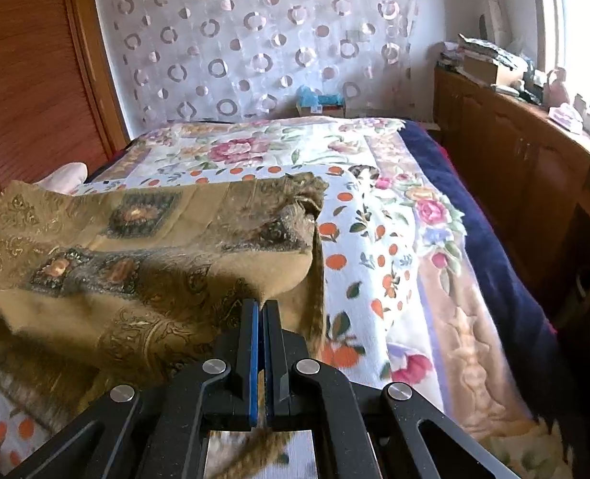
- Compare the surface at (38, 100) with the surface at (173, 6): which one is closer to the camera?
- The surface at (38, 100).
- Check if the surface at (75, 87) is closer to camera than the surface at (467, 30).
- Yep.
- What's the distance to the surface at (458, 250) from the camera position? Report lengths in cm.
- 63.5 centimeters.
